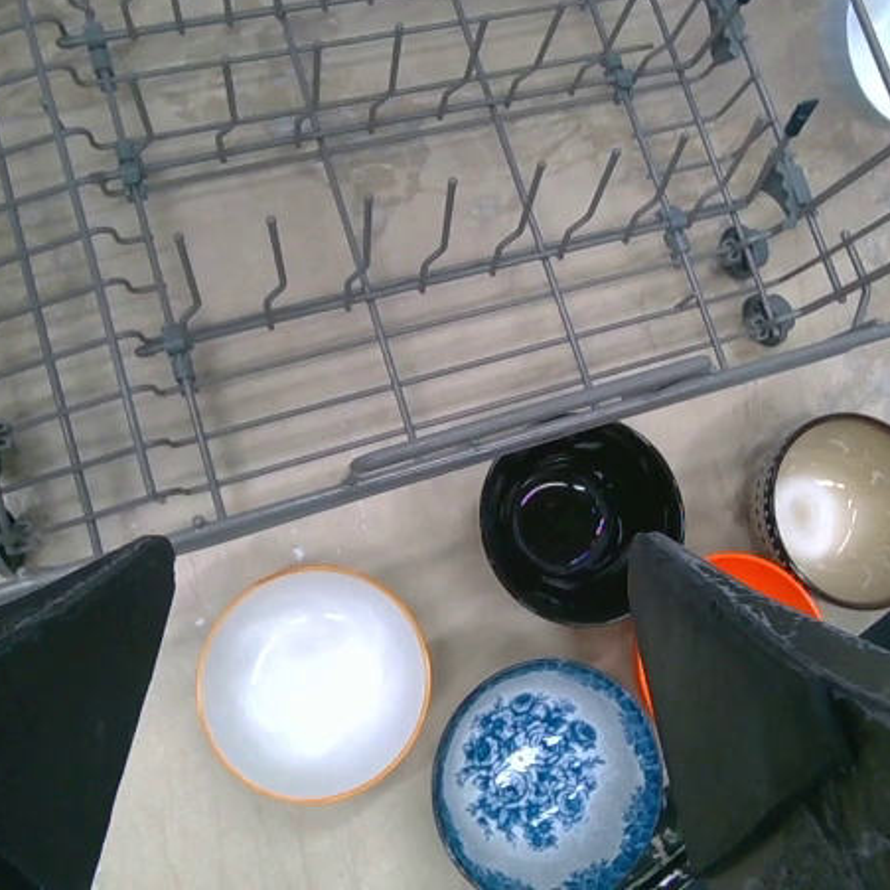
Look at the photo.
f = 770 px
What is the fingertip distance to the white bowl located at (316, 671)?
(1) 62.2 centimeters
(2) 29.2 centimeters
2
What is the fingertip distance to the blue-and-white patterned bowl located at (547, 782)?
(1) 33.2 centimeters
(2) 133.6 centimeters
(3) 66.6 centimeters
1
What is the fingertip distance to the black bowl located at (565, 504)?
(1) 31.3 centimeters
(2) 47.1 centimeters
1
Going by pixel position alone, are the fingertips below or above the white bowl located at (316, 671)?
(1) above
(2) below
1
